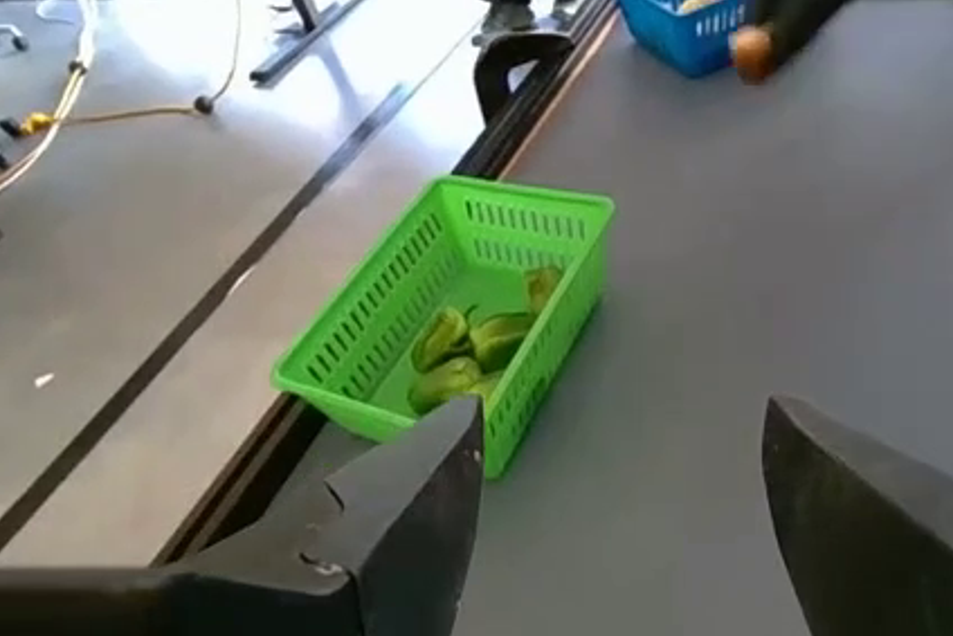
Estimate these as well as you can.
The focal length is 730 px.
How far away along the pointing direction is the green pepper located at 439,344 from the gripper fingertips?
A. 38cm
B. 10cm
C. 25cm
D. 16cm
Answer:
C. 25cm
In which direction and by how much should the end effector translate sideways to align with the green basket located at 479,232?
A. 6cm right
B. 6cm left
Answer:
B. 6cm left
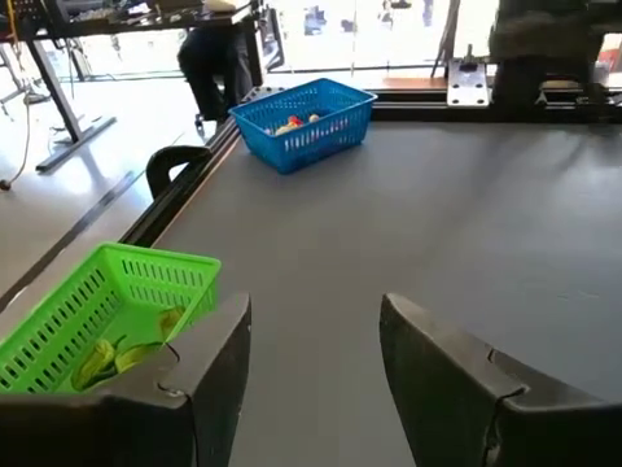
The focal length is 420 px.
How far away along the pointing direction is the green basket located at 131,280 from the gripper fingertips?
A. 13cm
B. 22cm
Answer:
B. 22cm
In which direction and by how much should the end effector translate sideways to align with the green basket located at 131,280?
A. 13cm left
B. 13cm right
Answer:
A. 13cm left
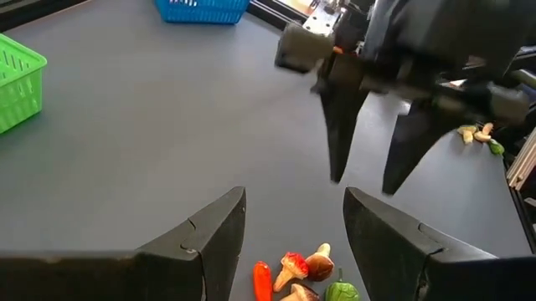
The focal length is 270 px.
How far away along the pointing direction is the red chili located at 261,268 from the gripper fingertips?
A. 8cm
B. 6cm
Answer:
A. 8cm
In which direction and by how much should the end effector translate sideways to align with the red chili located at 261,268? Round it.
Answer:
2cm left
